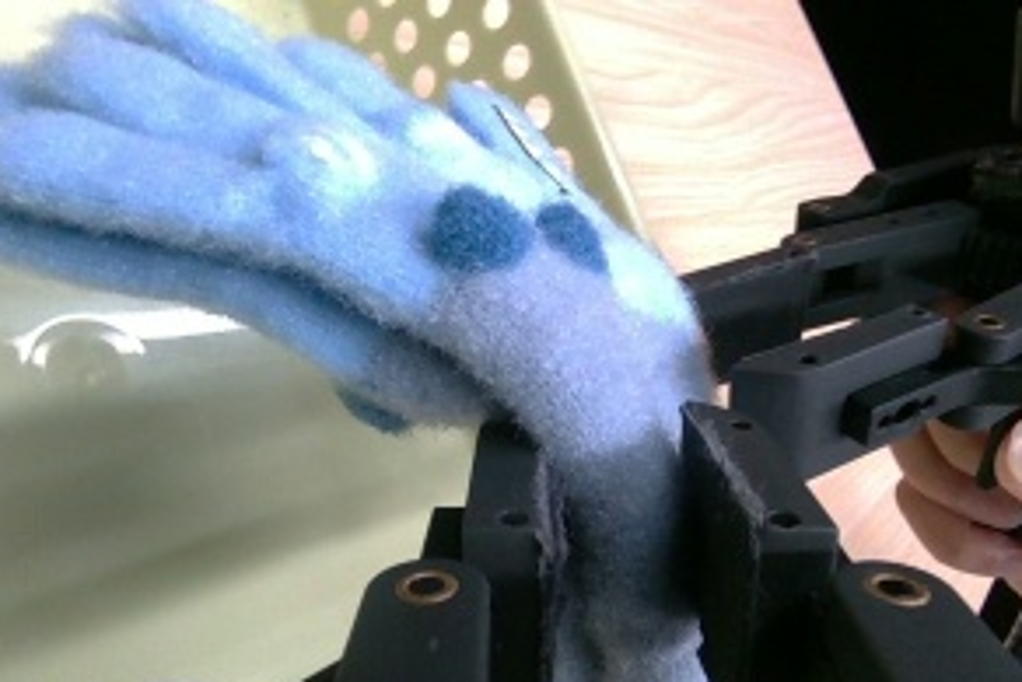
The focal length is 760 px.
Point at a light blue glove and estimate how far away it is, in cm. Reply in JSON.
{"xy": [197, 166], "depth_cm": 8.0}
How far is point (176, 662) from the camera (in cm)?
16.8
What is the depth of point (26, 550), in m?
0.155
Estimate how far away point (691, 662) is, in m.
0.096
